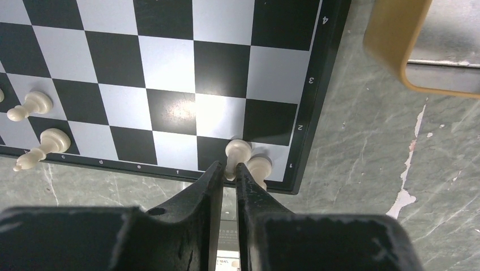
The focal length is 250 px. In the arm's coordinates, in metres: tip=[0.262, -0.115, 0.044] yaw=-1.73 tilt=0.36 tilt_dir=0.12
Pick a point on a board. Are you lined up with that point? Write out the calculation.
Board: at (172, 76)
Spot straight below the gripper: (233, 148)
Error right in the image ≈ -0.037 m
Error up in the image ≈ 0.048 m
Image right, in the arm's axes = (cos(yaw), sin(yaw)) = (cos(-1.73), sin(-1.73)) = (-0.159, -0.987)
Image up, in the arm's axes = (-sin(yaw), cos(yaw)) = (0.987, -0.159)
Move = error right × image right + error up × image up = -0.037 × (-0.159, -0.987) + 0.048 × (0.987, -0.159) = (0.053, 0.029) m
New position = tip + move = (0.262, -0.115) + (0.053, 0.029) = (0.315, -0.086) m
Distance to move = √(0.053² + 0.029²) = 0.060 m
Lined up (within 0.02 m)? 0.060 ≥ 0.02, so no
